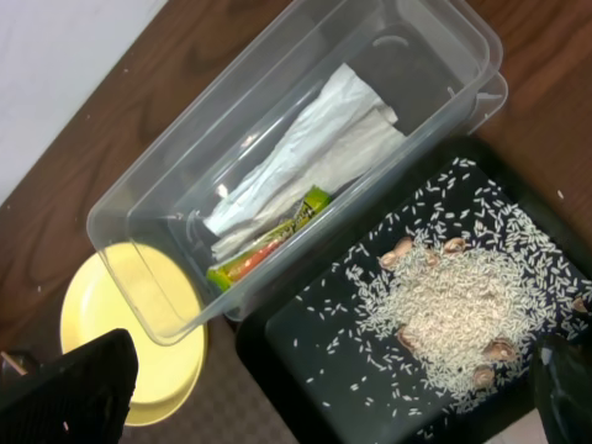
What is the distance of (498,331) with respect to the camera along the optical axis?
30.7 centimetres

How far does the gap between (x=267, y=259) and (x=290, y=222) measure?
0.149ft

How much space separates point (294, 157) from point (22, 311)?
1.322 ft

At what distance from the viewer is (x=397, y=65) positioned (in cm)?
34.2

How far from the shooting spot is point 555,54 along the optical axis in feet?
0.981

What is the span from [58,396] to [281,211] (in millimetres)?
291

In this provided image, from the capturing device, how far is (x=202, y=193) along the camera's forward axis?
0.405 metres

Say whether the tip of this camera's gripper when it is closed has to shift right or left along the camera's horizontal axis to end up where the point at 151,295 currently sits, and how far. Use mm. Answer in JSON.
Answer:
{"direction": "left", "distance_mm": 124}

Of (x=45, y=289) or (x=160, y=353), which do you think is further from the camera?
(x=45, y=289)

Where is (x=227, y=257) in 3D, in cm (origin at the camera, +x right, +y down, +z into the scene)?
(-6.2, 3.2, 37.2)

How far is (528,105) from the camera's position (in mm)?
306

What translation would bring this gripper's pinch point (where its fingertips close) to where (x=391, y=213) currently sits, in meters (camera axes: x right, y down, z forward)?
(0.076, -0.041, 0.249)

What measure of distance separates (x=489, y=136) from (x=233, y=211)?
0.764 feet

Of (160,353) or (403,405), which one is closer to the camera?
(403,405)

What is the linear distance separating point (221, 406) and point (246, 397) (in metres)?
0.030

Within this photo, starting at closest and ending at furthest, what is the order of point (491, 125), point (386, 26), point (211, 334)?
1. point (491, 125)
2. point (386, 26)
3. point (211, 334)

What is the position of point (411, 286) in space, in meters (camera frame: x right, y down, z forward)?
(0.099, 0.055, 0.335)

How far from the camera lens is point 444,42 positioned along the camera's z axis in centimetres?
29.7

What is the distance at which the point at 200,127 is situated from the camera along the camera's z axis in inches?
13.54

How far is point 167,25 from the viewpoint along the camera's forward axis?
0.447 metres

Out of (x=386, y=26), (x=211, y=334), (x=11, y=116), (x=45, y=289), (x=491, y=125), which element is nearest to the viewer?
(x=491, y=125)

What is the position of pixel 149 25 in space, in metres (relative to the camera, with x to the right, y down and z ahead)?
(-0.161, -0.219, 0.455)

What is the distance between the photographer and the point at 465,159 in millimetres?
322

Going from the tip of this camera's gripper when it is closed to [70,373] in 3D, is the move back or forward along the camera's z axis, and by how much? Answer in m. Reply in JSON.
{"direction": "back", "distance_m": 0.019}

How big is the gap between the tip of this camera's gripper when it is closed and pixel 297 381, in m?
0.299

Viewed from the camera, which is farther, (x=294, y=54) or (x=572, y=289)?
(x=294, y=54)

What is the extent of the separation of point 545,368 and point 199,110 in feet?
0.976
